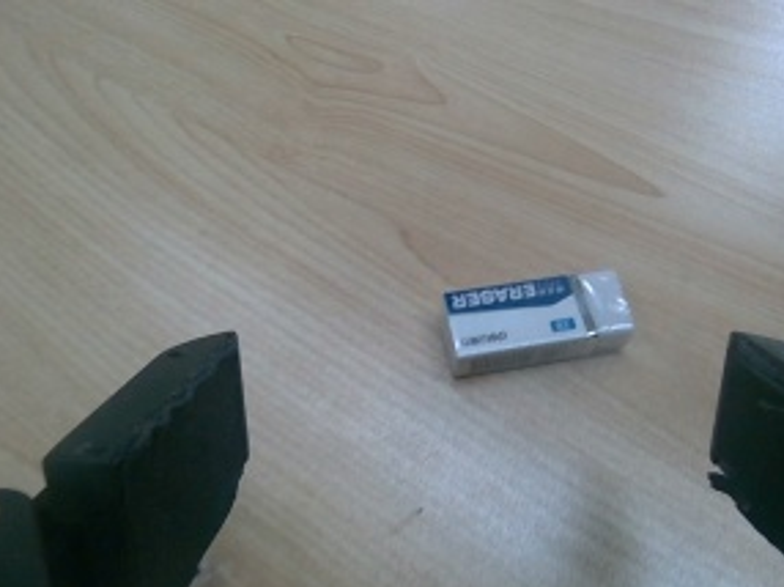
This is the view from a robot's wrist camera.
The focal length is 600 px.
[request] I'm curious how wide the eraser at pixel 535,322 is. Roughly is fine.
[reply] About 2 centimetres, judging by the image.
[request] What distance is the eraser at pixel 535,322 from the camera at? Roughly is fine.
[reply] The depth is 14 centimetres.
